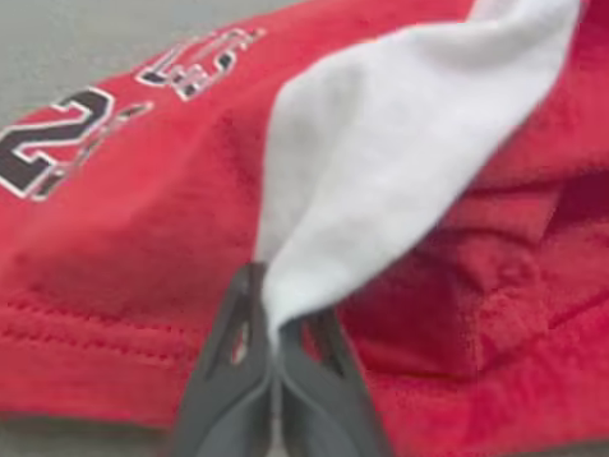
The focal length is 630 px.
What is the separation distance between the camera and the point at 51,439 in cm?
12.6

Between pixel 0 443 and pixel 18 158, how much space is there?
60 millimetres

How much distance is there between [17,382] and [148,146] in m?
0.052

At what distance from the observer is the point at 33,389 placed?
11.6 centimetres

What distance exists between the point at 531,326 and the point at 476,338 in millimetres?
13

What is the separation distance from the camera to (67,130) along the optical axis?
0.464 feet

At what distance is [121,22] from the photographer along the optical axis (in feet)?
0.865

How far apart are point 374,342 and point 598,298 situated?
0.169ft

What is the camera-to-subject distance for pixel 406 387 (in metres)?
0.133

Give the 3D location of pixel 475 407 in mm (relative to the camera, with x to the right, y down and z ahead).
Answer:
(37, 38, 134)

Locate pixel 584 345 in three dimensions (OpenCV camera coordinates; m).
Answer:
(0.060, 0.025, 0.136)

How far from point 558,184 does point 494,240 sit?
0.061 ft

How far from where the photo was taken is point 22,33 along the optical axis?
249 mm

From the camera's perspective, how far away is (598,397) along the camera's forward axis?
131mm

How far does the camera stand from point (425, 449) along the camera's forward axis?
0.129 m

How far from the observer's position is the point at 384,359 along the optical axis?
132mm

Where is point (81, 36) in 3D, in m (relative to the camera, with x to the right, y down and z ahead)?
(-0.090, -0.078, 0.251)
